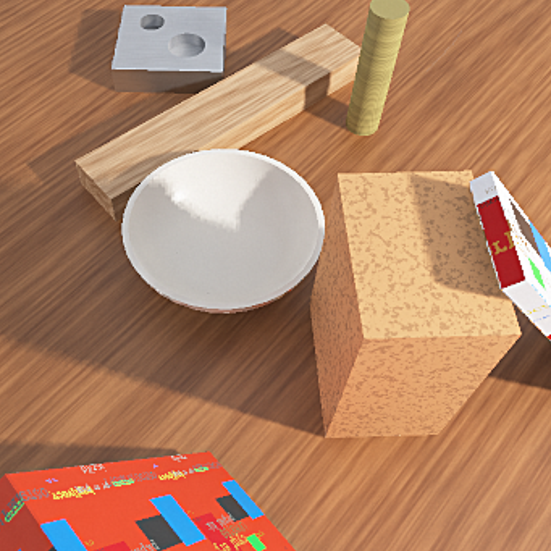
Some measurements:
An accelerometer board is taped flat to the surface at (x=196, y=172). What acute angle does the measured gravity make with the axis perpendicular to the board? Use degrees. 63 deg
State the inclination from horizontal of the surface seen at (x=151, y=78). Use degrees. 89 deg
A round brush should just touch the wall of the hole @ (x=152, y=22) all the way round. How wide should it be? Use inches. 0.6 inches
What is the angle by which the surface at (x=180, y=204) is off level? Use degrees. 43 deg
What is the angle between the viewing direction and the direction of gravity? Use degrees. 34 deg
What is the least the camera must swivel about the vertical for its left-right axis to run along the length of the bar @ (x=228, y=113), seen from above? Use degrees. 41 deg
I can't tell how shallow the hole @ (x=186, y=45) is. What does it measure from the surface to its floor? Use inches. 0.3 inches
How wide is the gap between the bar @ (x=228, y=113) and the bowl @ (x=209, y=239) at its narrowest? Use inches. 0.3 inches
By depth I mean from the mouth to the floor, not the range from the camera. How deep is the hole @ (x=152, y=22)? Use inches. 0.3 inches
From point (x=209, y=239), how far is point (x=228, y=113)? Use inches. 3.0 inches
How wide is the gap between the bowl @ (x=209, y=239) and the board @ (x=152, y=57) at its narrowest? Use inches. 2.9 inches
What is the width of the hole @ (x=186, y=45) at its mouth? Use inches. 0.9 inches
